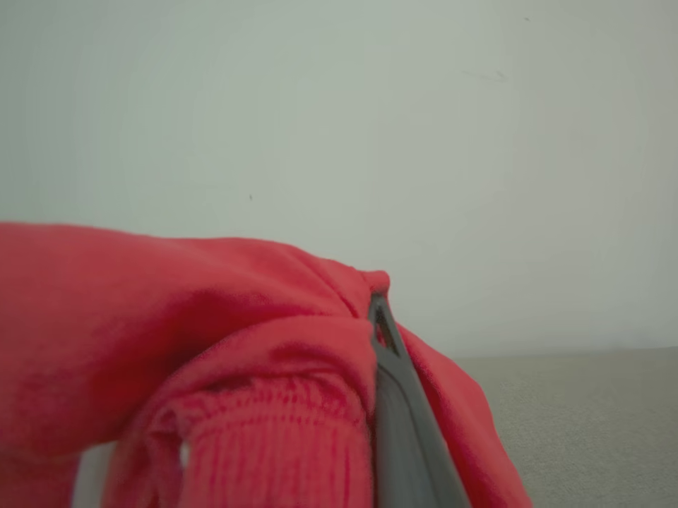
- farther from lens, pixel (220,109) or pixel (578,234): pixel (578,234)
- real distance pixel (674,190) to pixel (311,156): 76.8 cm
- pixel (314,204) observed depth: 62.2 cm
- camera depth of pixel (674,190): 67.8 cm
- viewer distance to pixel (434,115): 60.9 cm
